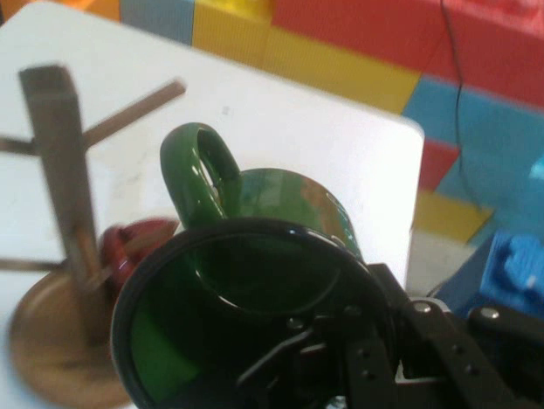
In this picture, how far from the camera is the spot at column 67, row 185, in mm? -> 284 millimetres
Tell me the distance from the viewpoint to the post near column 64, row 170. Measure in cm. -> 27.3 centimetres
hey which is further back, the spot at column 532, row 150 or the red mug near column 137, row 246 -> The spot at column 532, row 150
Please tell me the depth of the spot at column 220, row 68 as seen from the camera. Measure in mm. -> 744 millimetres
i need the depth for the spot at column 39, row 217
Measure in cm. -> 55.3 centimetres
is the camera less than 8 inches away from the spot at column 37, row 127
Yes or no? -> No
